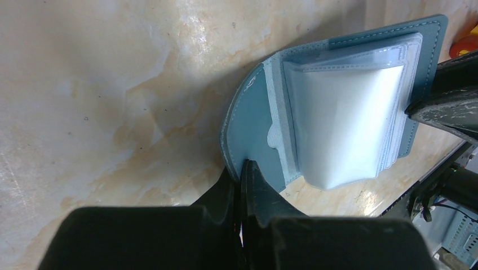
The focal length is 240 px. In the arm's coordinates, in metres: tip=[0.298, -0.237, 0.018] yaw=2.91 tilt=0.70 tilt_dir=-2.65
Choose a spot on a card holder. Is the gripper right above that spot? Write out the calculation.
Card holder: pixel (253, 120)
Spot straight below the gripper: (237, 161)
Offset right in the picture ≈ 0.007 m
Offset up in the picture ≈ 0.029 m
Picture right, in the arm's axes = (cos(yaw), sin(yaw)) = (cos(2.91), sin(2.91)) = (-0.973, 0.230)
Picture up, in the arm's axes = (-sin(yaw), cos(yaw)) = (-0.230, -0.973)
Move = offset right × picture right + offset up × picture up = 0.007 × (-0.973, 0.230) + 0.029 × (-0.230, -0.973) = (-0.013, -0.027) m
Target = tip + move = (0.298, -0.237) + (-0.013, -0.027) = (0.285, -0.264) m
Distance to move = √((-0.013)² + (-0.027)²) = 0.030 m
Lined up (within 0.02 m)? 0.030 ≥ 0.02, so no
